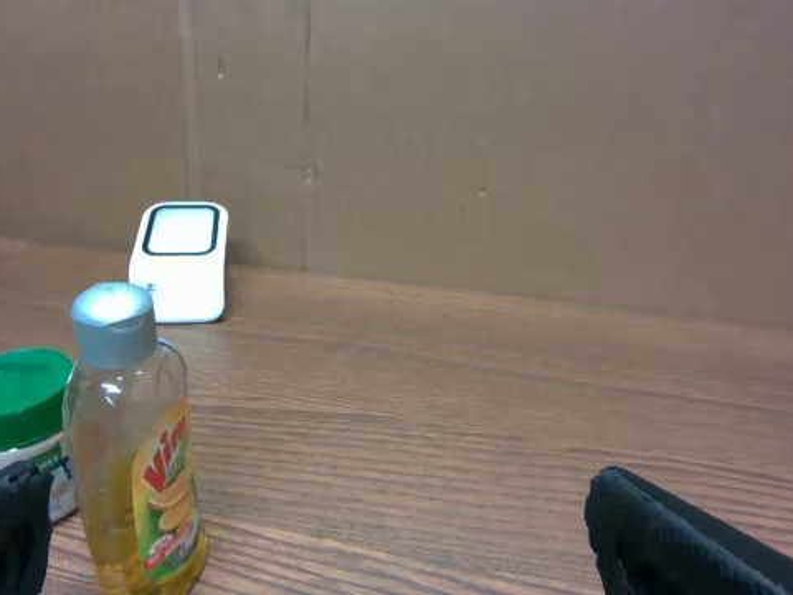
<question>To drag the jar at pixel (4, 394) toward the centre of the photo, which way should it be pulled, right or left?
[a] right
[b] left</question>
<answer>a</answer>
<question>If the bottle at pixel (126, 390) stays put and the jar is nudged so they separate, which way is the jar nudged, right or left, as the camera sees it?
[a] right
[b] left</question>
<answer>b</answer>
